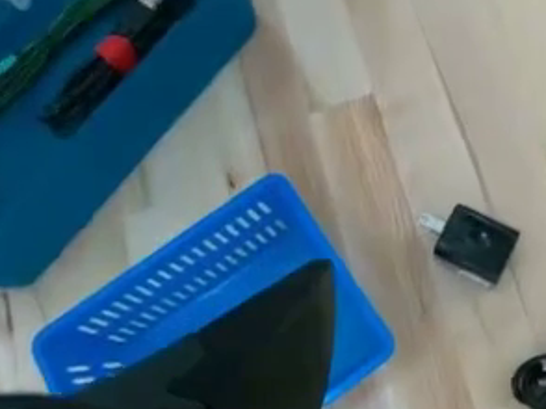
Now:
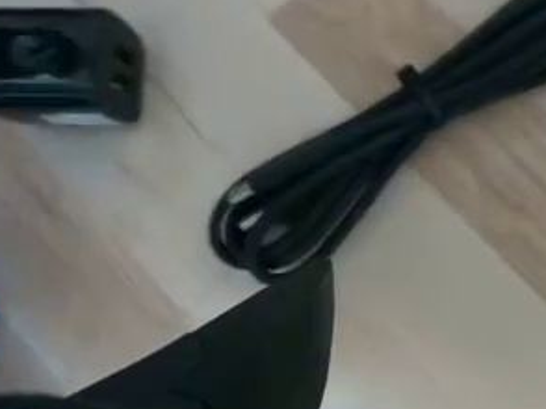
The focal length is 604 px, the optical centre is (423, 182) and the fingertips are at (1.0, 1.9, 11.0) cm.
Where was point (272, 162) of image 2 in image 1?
out of view
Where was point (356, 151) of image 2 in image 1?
out of view
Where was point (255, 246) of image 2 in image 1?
[543, 398]
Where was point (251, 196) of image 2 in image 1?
out of view
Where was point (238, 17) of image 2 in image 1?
out of view
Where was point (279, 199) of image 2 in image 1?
out of view
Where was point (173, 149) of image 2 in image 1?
[505, 307]
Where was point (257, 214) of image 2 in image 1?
out of view
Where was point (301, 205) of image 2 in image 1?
out of view
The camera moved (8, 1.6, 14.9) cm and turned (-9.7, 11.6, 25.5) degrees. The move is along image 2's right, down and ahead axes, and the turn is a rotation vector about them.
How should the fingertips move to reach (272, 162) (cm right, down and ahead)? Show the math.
Match in image 1: out of view, so can't triangulate
Depth by eye ≈ 18.9 cm
Right of the camera = (x - centre x) * depth / focal length = (272 - 423) * 18.9 / 604 = -4.7 cm
Down from the camera = (y - centre y) * depth / focal length = (162 - 182) * 18.9 / 604 = -0.6 cm
Offset = (right, down, depth) - fingertips = (-4.7, -0.6, 18.9) - (1.0, 1.9, 11.0) = (-5.7, -2.5, 7.9) cm
Between the fingers? no
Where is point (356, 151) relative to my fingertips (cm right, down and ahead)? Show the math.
Match in image 1: out of view, so can't triangulate
Depth by eye ≈ 19.0 cm
Right of the camera = (x - centre x) * depth / focal length = (356 - 423) * 19.0 / 604 = -2.1 cm
Down from the camera = (y - centre y) * depth / focal length = (151 - 182) * 19.0 / 604 = -1.0 cm
Offset = (right, down, depth) - fingertips = (-2.1, -1.0, 19.0) - (1.0, 1.9, 11.0) = (-3.1, -2.9, 8.0) cm
Between the fingers? no
